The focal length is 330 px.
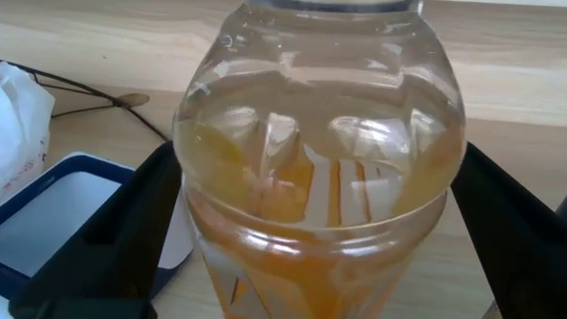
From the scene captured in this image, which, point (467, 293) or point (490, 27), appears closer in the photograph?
point (467, 293)

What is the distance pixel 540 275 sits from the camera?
0.072m

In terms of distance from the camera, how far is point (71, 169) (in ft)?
0.727

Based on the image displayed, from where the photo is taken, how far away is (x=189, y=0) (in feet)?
1.308

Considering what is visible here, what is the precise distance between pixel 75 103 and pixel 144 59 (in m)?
0.112

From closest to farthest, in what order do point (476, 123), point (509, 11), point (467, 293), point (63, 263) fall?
point (63, 263) < point (467, 293) < point (509, 11) < point (476, 123)

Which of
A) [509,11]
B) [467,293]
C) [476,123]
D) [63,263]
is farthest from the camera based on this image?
[476,123]

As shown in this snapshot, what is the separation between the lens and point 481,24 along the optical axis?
1.254ft

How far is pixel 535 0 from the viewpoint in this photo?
0.871ft

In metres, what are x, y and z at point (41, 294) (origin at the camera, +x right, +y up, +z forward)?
(-0.046, -0.026, 0.062)

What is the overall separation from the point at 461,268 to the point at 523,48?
31.0 cm

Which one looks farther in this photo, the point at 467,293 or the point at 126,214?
the point at 467,293

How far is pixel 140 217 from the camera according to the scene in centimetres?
8.3

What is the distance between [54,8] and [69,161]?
33.1 centimetres

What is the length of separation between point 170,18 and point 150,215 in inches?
15.70

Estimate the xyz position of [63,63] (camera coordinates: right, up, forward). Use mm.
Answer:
(-324, 141, 484)

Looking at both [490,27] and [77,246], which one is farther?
[490,27]

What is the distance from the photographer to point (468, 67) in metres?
0.413

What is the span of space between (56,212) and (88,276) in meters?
0.161

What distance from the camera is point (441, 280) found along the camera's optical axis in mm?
230

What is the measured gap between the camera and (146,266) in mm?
86

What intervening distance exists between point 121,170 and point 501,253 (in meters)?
0.211

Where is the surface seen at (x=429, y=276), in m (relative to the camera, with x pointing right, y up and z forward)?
(0.105, -0.085, 0.233)
